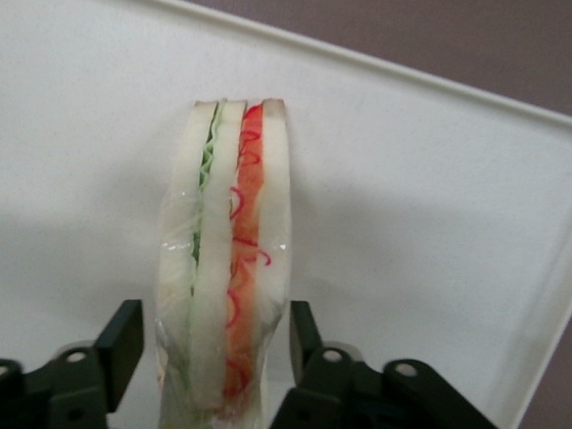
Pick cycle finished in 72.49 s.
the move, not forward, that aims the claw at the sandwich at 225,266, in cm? 0.4 centimetres right, then 2.9 centimetres up
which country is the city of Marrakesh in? Morocco
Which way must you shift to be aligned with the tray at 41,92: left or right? Left
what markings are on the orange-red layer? thin, curly red lines
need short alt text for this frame A sandwich in clear wrap lies in a white tray between two black gripper fingers.
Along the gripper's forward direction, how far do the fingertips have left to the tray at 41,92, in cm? 5.5 centimetres
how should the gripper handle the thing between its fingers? gently, it looks easy to squash
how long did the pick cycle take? 72.49 s
